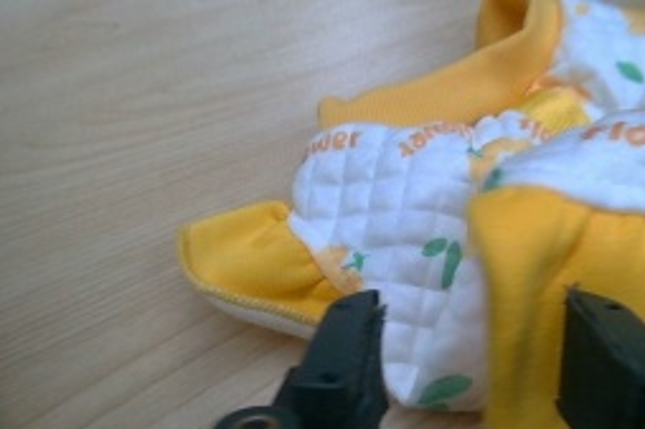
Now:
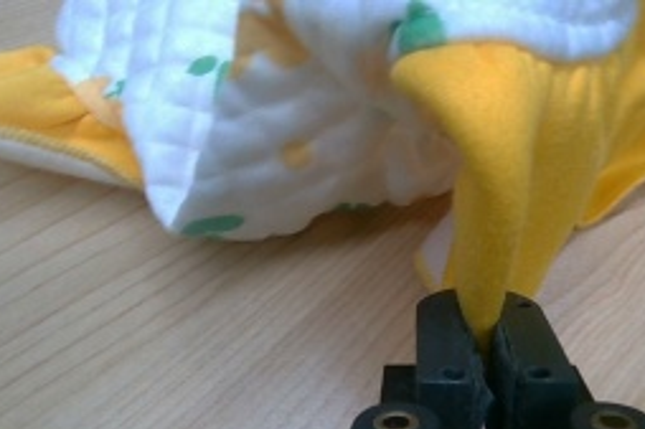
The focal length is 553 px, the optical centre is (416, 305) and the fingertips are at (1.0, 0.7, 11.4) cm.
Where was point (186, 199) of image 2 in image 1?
[419, 374]
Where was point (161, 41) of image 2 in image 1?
[397, 219]
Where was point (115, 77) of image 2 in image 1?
[352, 248]
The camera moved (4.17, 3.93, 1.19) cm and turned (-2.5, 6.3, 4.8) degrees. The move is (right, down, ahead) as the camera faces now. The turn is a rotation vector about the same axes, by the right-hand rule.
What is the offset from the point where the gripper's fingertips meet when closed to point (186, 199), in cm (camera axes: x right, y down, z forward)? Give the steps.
Match in image 1: (419, 374)
Lens distortion: small
With the camera's turn undone = (419, 374) rotated by (2.5, -6.3, -4.8) degrees = (363, 352)
Parallax in x = 363 - 186 = 177 px
Pixels from centre = 363 - 416 = -53 px
Depth = (focal length × move right - pixels from centre × move ahead) / parallax = (553 × 4.17 - (-53) × 1.19) / 177 = (2306.01 - (-63.07)) / 177 = 2369.08 / 177 = 13.4 cm
Right of the camera = (x - centre x) × depth / focal length = (186 - 416) × 13.4 / 553 = -5.6 cm
Down from the camera = (y - centre y) × depth / focal length = (199 - 305) × 13.4 / 553 = -2.6 cm
Offset = (right, down, depth) - fingertips = (-5.6, -2.6, 13.4) - (1.0, 0.7, 11.4) = (-6.6, -3.3, 2.0) cm
Is that point where the fingertips would close? no
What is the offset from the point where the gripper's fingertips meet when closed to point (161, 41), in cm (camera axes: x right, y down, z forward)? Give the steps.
Match in image 1: (397, 219)
Lens distortion: small
With the camera's turn undone = (397, 219) rotated by (2.5, -6.3, -4.8) degrees = (327, 198)
Parallax in x = 327 - 161 = 166 px
Pixels from centre = 327 - 416 = -89 px
Depth = (focal length × move right - pixels from centre × move ahead) / parallax = (553 × 4.17 - (-89) × 1.19) / 166 = (2306.01 - (-105.91)) / 166 = 2411.92 / 166 = 14.5 cm
Right of the camera = (x - centre x) × depth / focal length = (161 - 416) × 14.5 / 553 = -6.7 cm
Down from the camera = (y - centre y) × depth / focal length = (41 - 305) × 14.5 / 553 = -6.9 cm
Offset = (right, down, depth) - fingertips = (-6.7, -6.9, 14.5) - (1.0, 0.7, 11.4) = (-7.7, -7.6, 3.1) cm
Is that point where the fingertips would close? no
